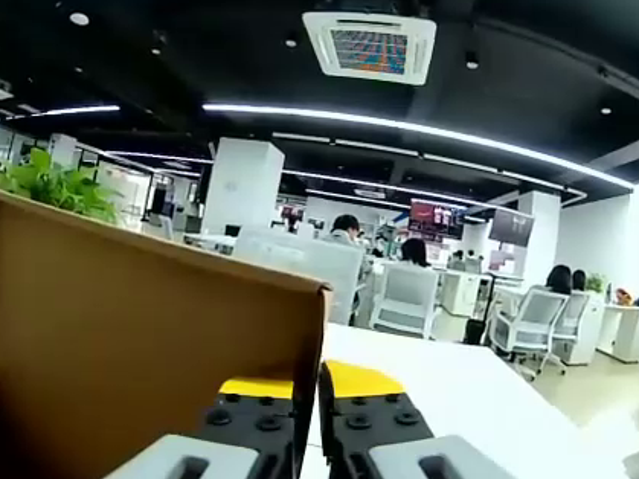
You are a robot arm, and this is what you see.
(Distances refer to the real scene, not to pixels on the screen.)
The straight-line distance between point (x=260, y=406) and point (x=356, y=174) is 4.92 m.
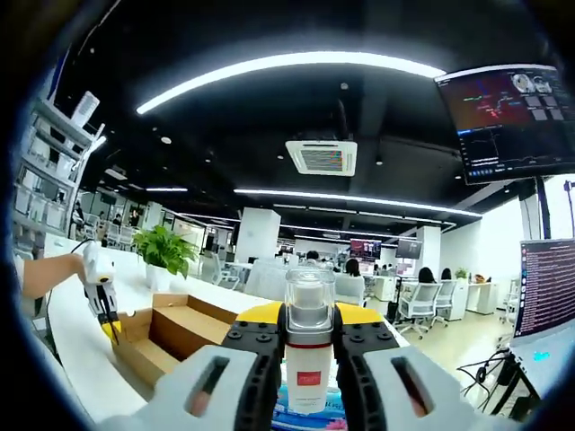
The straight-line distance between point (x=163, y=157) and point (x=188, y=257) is 3.78 m.
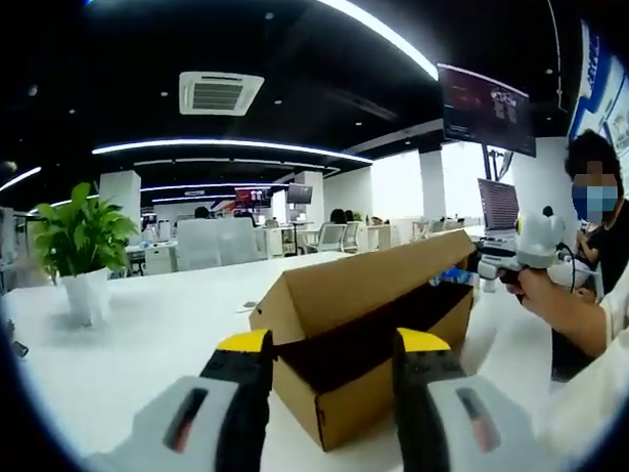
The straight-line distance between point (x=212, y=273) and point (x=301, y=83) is 2.72 m.
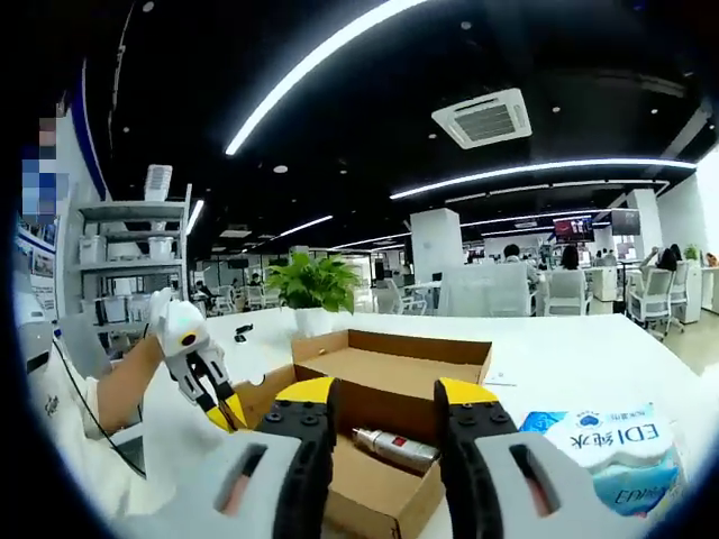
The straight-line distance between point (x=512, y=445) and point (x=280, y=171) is 3.82 m.
